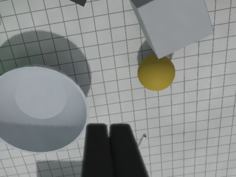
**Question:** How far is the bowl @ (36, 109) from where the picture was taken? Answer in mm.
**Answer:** 324 mm.

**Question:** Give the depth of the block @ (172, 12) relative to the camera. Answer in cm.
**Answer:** 23.8 cm.

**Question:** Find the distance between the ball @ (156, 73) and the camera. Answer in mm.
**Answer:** 282 mm.

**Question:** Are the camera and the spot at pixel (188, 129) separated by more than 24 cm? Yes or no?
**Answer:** Yes.

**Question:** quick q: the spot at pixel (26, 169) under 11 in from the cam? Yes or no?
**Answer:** No.

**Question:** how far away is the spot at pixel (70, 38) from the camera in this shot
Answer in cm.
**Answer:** 29.1 cm.

